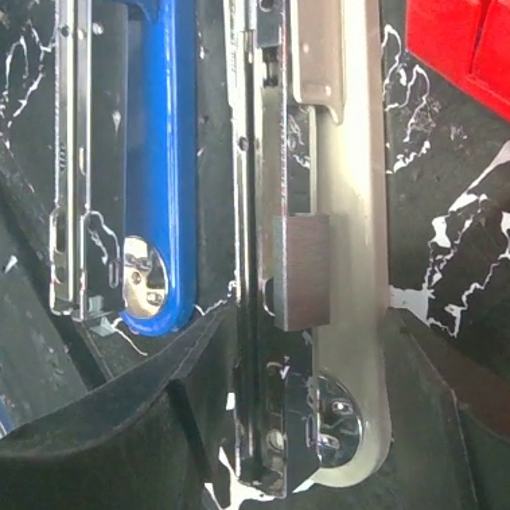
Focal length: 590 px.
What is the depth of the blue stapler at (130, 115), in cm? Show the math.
Real size ≈ 4.0 cm
Opposite edges: (57, 115), (195, 115)
Size in the image = 195 - 57 = 138 px
Depth = focal length × real size / size in the image = 590 × 4.0 / 138 = 17.1 cm
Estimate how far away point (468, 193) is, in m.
0.142
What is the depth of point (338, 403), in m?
0.150
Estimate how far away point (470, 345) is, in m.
0.147
